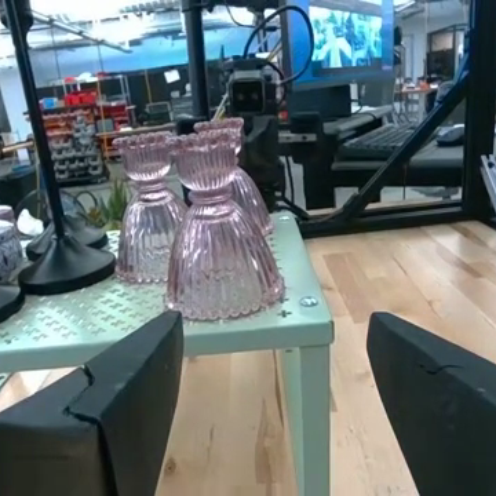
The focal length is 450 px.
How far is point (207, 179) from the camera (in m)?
0.252
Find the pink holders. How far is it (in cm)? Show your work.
Pixel: (222, 234)
Opposite edges: (225, 132), (225, 318)
Apparent span = 318 - 132 = 186 px
Physical span ~ 10.5 cm
Depth = focal length * physical span / apparent span = 450 * 10.5 / 186 = 25.4 cm
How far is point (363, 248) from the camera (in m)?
0.591
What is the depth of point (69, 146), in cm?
356.6
